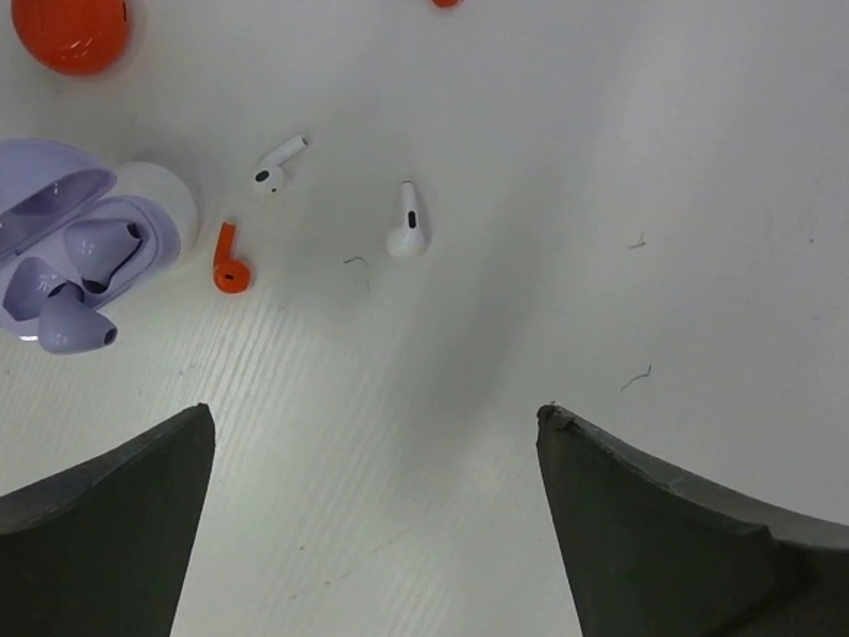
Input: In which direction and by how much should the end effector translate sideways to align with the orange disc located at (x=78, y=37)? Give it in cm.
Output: 12.8 centimeters left
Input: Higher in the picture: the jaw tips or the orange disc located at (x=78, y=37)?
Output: the orange disc located at (x=78, y=37)
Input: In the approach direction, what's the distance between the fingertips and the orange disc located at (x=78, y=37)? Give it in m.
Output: 0.178 meters
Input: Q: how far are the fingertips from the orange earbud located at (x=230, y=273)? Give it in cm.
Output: 13.2 centimeters
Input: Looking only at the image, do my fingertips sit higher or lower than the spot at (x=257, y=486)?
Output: higher
